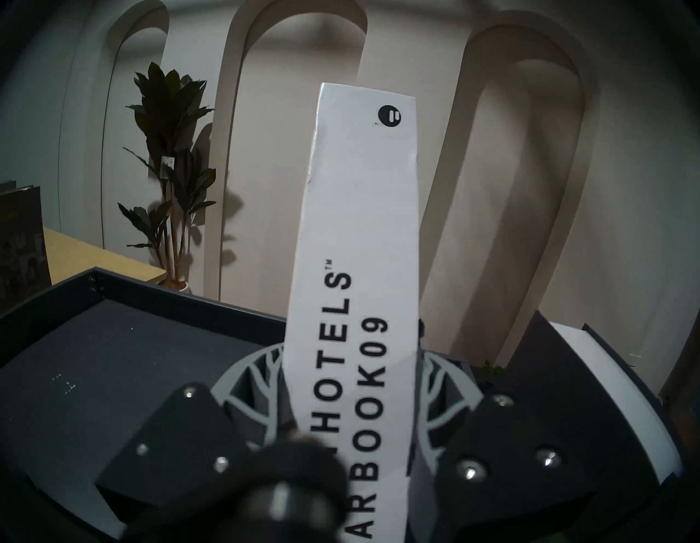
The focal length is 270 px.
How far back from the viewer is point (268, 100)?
1.522m

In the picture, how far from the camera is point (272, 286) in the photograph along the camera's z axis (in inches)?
75.25

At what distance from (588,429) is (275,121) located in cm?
185.2

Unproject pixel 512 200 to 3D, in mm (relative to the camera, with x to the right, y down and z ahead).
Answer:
(961, -419, 1455)

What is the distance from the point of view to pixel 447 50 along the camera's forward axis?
1.123 meters

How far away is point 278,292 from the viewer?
75.47 inches

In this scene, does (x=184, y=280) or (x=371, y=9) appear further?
(x=184, y=280)

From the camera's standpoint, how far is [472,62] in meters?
1.266

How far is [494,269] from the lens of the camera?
62.59 inches

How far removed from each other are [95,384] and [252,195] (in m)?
1.631

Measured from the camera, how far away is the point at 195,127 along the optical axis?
1448 mm

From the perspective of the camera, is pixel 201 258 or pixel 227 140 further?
pixel 201 258

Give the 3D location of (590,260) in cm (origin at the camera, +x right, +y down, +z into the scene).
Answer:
(135.0, -6.8, 128.0)

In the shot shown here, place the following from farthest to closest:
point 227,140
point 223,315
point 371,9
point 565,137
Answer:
point 227,140 → point 565,137 → point 371,9 → point 223,315

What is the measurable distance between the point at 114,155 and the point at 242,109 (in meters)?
1.239

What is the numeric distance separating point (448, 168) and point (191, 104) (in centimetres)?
151.4

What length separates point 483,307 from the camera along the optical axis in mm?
1674
